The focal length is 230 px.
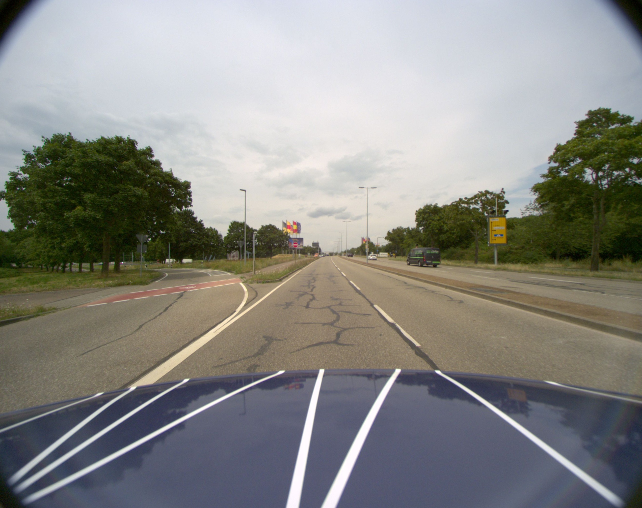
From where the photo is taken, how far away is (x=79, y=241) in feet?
77.9

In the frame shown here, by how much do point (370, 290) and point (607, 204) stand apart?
2097 cm

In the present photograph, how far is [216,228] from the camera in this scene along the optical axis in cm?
7866

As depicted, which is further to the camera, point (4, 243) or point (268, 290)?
point (4, 243)

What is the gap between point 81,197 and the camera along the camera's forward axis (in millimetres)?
16178

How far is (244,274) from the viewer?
20.4 m

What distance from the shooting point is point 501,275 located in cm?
1818

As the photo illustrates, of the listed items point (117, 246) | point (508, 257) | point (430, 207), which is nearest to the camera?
point (117, 246)

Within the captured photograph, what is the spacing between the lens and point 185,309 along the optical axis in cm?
752

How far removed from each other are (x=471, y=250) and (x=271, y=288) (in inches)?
1682

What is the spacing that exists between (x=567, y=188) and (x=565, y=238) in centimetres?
1923

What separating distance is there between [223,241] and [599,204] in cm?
8146

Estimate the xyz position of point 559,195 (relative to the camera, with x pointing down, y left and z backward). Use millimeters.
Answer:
(-4875, -19023, -18094)

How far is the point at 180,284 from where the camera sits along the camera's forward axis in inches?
593

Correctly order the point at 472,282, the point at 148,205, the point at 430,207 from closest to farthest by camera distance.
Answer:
1. the point at 472,282
2. the point at 148,205
3. the point at 430,207

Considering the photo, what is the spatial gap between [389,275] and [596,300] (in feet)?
32.6

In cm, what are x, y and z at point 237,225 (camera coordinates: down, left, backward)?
(-1046, 2865, -7609)

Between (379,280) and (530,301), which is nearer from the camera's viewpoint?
(530,301)

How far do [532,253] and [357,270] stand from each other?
72.1 ft

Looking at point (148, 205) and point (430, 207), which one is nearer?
point (148, 205)

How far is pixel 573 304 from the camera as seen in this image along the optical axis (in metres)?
7.27

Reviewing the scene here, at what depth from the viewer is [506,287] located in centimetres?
1132

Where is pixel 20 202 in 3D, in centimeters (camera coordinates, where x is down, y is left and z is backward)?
(-333, 1847, -1381)
